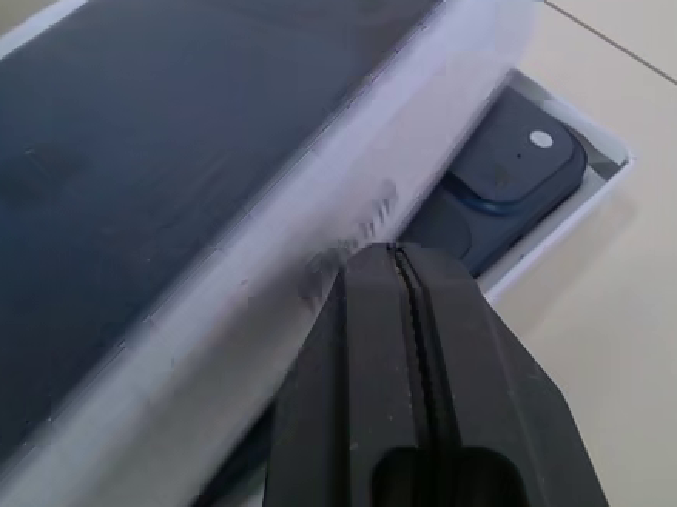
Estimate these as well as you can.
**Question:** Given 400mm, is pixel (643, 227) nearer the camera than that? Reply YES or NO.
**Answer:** YES

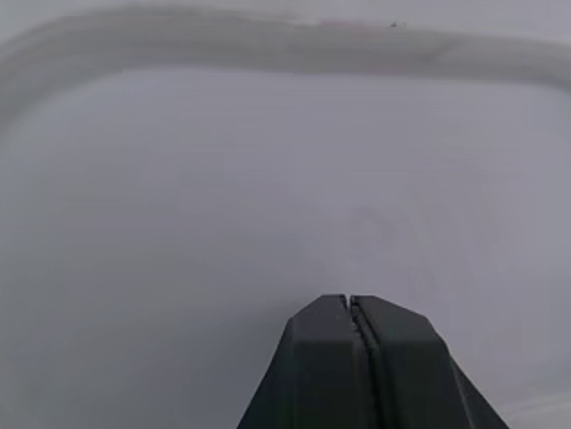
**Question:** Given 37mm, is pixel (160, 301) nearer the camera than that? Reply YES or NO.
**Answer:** NO

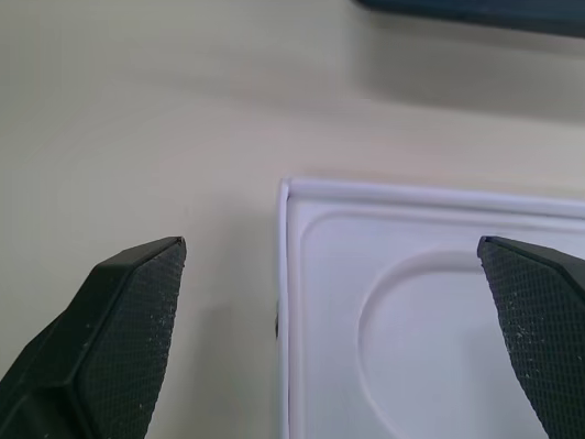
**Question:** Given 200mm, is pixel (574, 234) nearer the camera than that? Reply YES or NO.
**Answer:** YES

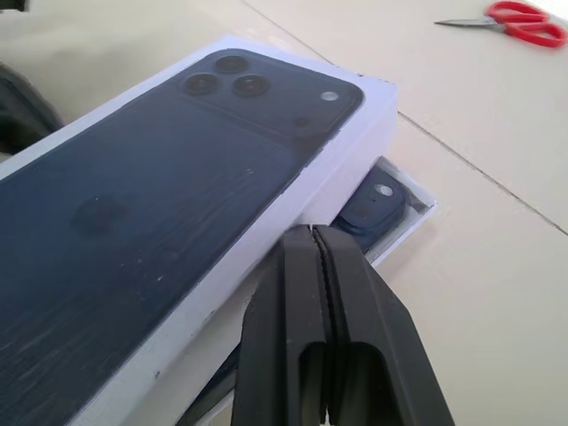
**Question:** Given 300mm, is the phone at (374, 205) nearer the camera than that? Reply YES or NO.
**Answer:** YES

